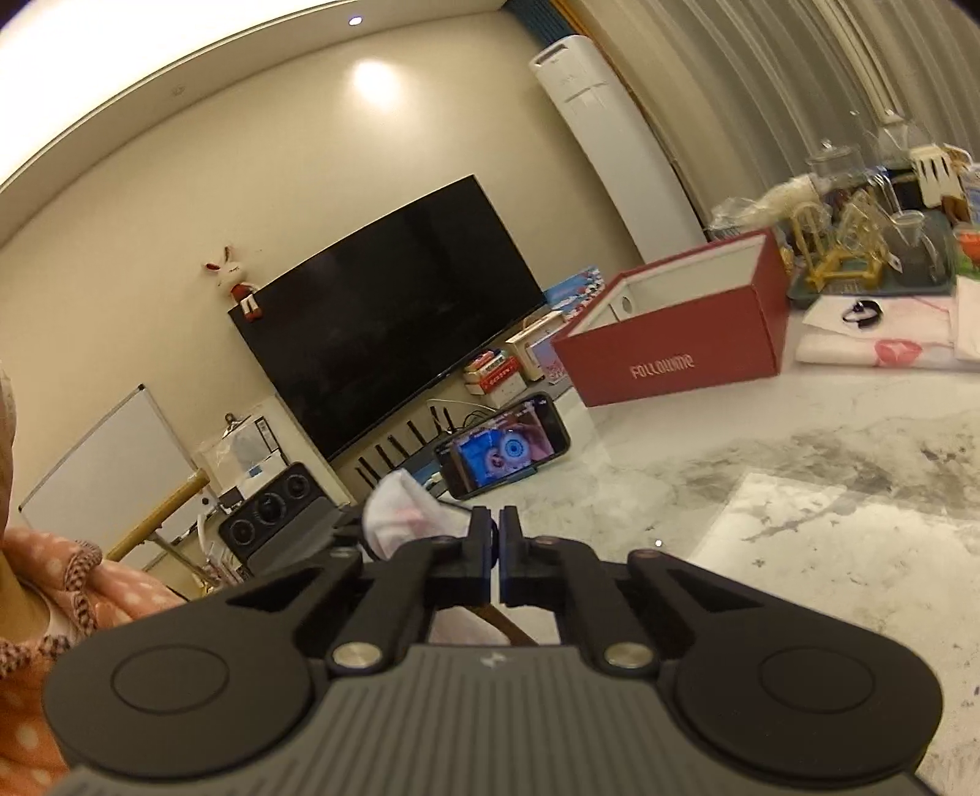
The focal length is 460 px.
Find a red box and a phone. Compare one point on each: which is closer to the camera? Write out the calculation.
Red box: at (696, 319), depth ≈ 44.4 cm
Phone: at (525, 435), depth ≈ 54.2 cm
Compare the depths: 44.4 < 54.2
Closer to the camera: red box
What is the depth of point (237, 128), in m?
1.526
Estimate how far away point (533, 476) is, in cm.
54.3
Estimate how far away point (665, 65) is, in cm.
173.0
